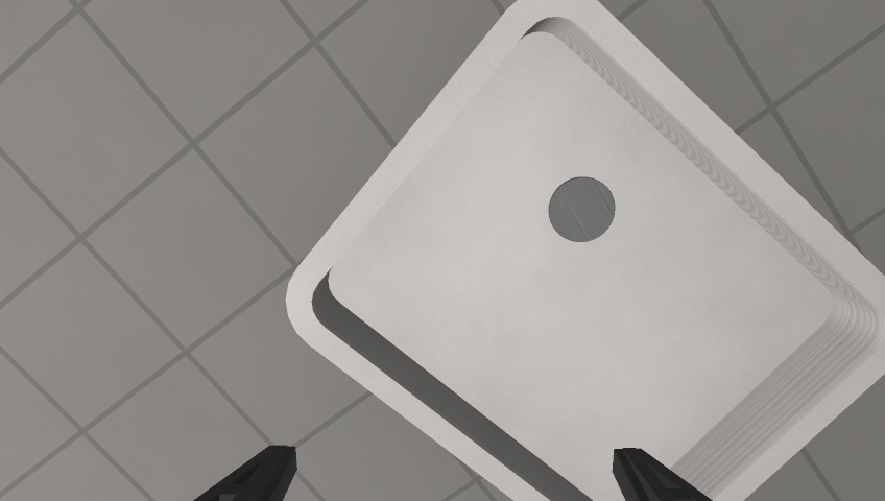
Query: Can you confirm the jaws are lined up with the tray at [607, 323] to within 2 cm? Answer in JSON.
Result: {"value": false}
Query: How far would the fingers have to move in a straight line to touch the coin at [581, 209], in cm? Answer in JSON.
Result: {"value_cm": 8.9}
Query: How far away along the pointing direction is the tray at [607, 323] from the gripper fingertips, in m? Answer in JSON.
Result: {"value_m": 0.066}
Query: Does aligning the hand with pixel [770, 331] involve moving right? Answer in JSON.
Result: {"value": true}
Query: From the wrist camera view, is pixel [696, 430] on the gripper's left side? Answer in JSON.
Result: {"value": false}
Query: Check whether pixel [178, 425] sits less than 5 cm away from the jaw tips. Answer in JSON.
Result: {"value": false}
